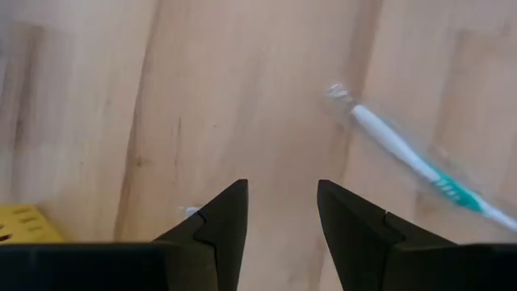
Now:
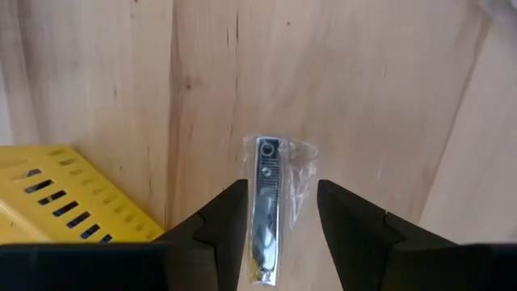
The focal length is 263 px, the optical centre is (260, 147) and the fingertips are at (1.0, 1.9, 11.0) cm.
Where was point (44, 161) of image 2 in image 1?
[9, 217]
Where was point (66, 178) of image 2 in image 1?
[23, 233]
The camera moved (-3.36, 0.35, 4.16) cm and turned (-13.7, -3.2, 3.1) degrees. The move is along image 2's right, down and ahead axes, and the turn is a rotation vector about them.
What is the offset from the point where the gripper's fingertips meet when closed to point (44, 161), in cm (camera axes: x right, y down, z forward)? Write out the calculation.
Match in image 1: (9, 217)
Lens distortion: small
Corrected for the turn = (9, 217) rotated by (13.7, 3.2, -3.1) degrees = (46, 163)
Disparity in x = 46 - 44 = 2 px, too small to triangulate
Depth ≈ 12.1 cm
Right of the camera ≈ -10.1 cm
Down from the camera ≈ 0.6 cm
From the fingertips = (right, down, depth) - fingertips = (-10.1, 0.6, 12.1) - (1.0, 1.9, 11.0) = (-11.1, -1.3, 1.1) cm
Between the fingers? no
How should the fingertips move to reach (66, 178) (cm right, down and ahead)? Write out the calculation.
Match in image 1: (23, 233)
Lens distortion: small
Corrected for the turn = (23, 233) rotated by (13.7, 3.2, -3.1) degrees = (62, 176)
Disparity in x = 62 - 66 = -4 px, too small to triangulate
Depth ≈ 12.4 cm
Right of the camera ≈ -9.3 cm
Down from the camera ≈ 1.4 cm
From the fingertips = (right, down, depth) - fingertips = (-9.3, 1.4, 12.4) - (1.0, 1.9, 11.0) = (-10.3, -0.5, 1.4) cm
Between the fingers? no
